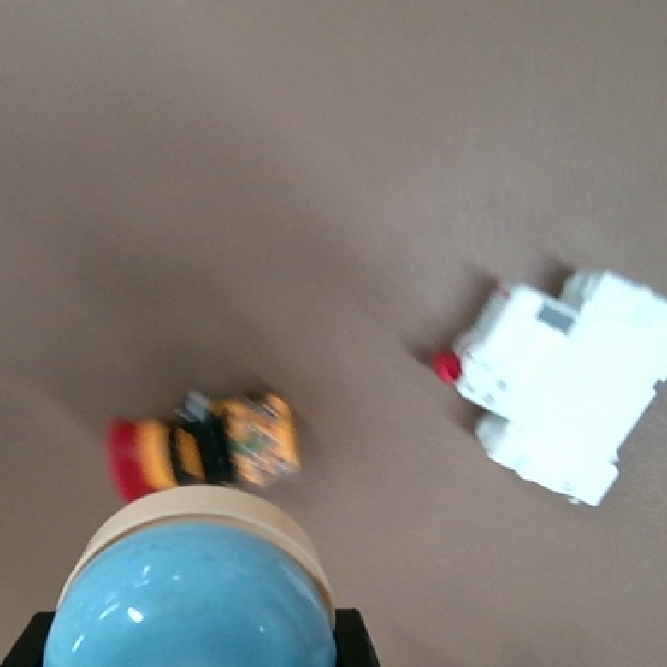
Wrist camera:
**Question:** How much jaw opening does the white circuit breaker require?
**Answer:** roughly 66mm

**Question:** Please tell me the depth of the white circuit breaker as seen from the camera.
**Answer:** roughly 234mm

